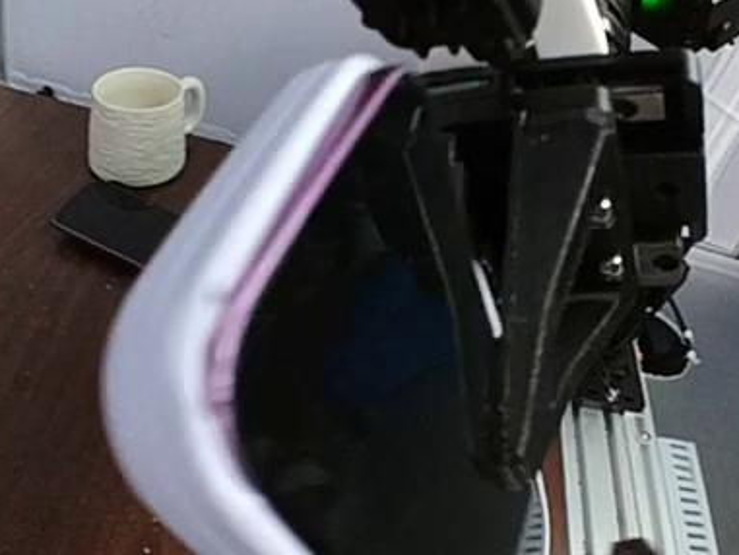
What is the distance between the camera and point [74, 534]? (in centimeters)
Roughly 36.2 cm from the viewpoint.
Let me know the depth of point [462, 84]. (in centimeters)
Looks like 16.6 cm.
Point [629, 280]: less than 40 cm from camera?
yes
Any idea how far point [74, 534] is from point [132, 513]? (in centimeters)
Roughly 4.1 cm in a straight line.
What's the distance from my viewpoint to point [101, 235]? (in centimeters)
54.2 cm.
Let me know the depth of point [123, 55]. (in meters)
0.723 m from the camera.
